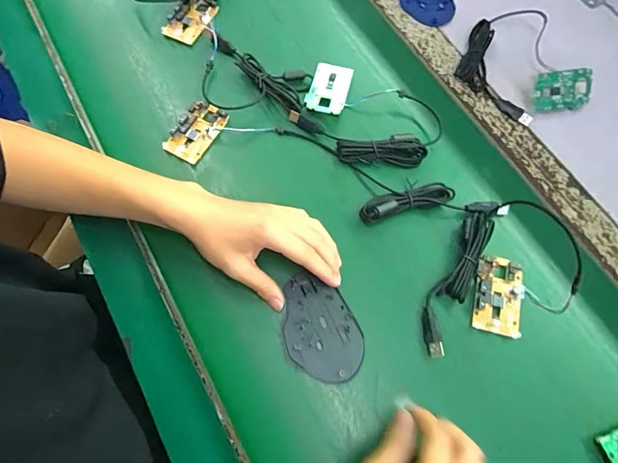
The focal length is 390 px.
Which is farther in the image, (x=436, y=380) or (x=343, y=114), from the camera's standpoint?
(x=343, y=114)

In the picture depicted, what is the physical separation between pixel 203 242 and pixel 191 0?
14.51 inches

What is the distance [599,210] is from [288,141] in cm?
36.4

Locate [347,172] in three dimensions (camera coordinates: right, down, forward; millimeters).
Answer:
(45, -68, 447)

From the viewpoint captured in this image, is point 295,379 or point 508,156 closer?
point 295,379

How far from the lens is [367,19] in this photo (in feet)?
1.741

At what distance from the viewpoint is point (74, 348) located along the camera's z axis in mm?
350

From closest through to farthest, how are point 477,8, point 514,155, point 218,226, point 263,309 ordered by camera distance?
point 218,226, point 263,309, point 514,155, point 477,8

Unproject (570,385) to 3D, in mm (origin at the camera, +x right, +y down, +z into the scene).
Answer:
(255, 150, 379)

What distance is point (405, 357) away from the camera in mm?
379

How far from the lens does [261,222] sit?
0.355 meters

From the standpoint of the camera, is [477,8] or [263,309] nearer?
[263,309]

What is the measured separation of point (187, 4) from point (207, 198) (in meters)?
0.320

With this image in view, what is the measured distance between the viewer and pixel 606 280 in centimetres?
41.5

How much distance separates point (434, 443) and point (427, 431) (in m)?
0.015

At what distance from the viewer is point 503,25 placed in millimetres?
549

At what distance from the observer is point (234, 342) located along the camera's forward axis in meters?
0.385

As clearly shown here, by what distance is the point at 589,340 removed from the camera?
391 millimetres

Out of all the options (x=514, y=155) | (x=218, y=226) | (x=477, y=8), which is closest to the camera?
(x=218, y=226)

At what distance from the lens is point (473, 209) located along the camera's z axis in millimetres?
423

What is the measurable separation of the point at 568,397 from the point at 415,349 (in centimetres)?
15.4

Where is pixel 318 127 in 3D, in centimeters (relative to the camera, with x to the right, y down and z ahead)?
(1.1, -12.4, 46.3)

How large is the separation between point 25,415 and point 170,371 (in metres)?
0.117
